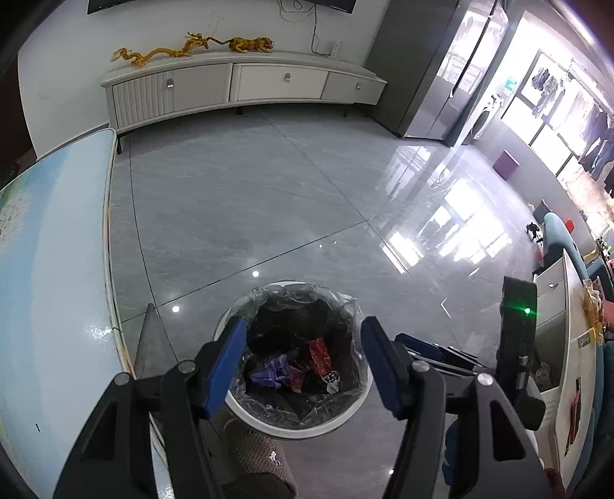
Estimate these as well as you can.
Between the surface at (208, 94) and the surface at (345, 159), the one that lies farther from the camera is the surface at (345, 159).
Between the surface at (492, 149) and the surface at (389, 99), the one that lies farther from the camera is the surface at (492, 149).
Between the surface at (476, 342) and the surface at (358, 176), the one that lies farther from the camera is the surface at (358, 176).
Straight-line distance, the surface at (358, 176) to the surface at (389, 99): 38.7 inches.
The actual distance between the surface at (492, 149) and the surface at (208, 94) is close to 146.7 inches.
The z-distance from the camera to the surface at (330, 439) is 18.5 inches.
